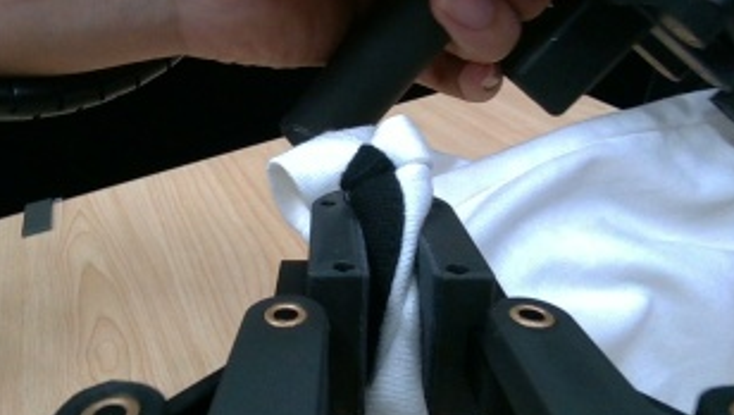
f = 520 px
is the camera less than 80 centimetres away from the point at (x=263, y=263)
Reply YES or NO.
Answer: YES
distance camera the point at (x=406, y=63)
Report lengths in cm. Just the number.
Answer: 14.5
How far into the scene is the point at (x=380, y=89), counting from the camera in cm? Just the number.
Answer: 14.6
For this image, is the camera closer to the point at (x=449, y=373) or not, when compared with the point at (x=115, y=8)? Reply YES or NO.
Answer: YES
